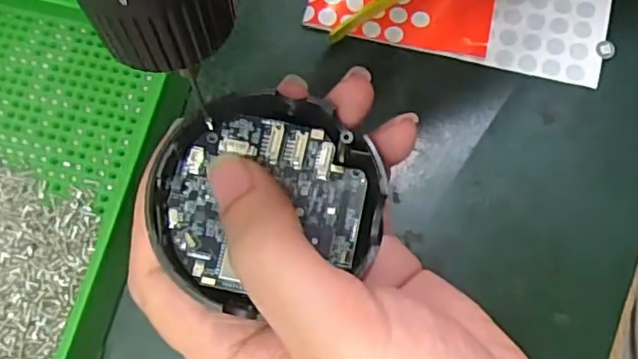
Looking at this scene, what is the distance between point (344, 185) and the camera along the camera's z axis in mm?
195

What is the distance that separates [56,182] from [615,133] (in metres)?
0.22

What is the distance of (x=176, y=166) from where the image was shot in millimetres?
194

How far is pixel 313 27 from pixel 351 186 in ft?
0.33

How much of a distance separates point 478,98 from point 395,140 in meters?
0.08

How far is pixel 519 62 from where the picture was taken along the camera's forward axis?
0.26 metres

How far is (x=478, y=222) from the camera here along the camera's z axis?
240mm

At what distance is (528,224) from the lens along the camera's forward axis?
9.48 inches

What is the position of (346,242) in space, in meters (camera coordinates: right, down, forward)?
(0.008, 0.020, 0.190)

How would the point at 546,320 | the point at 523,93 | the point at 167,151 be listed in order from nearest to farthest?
the point at 167,151
the point at 546,320
the point at 523,93

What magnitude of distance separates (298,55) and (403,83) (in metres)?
0.05

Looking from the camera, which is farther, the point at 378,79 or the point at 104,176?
the point at 378,79

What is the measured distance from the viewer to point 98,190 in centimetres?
22.7

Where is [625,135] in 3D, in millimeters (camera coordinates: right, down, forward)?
(127, -18, 252)

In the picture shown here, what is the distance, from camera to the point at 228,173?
7.18 inches

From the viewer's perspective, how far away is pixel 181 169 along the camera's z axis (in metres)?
0.19

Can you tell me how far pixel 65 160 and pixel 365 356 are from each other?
14.4 cm

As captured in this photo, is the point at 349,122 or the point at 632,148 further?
the point at 632,148

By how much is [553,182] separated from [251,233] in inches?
5.41

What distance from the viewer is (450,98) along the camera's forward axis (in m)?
0.26

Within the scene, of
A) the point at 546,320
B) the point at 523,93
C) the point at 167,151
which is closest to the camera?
the point at 167,151

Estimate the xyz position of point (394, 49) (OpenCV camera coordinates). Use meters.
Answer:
(0.033, -0.056, 0.264)

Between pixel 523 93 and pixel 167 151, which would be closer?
pixel 167 151
